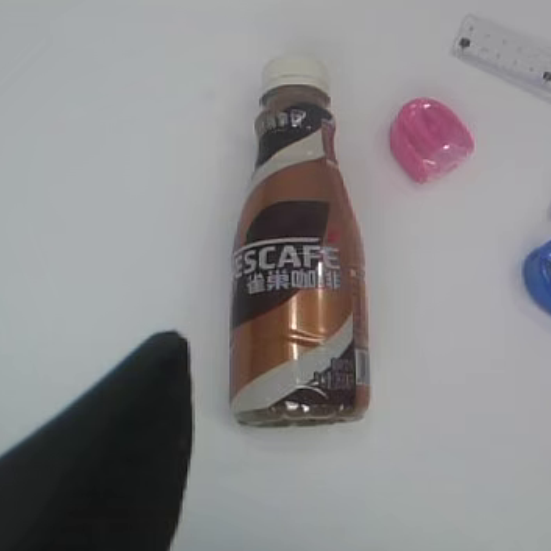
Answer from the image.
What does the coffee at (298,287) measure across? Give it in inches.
2.1 inches
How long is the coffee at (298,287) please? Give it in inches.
6.4 inches
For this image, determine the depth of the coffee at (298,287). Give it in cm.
30.3 centimetres
